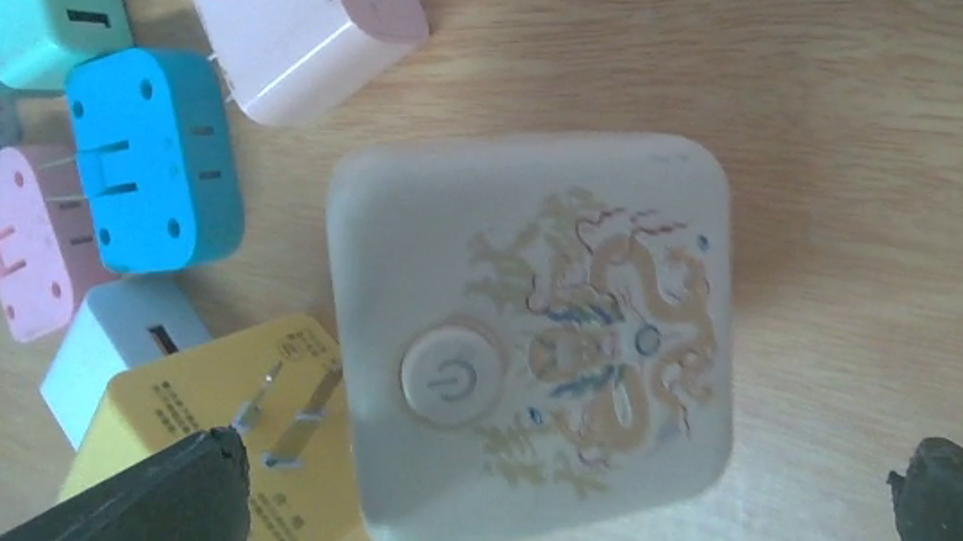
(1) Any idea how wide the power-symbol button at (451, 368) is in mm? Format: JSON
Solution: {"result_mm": 13}
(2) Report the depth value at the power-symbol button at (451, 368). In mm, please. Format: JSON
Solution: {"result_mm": 90}
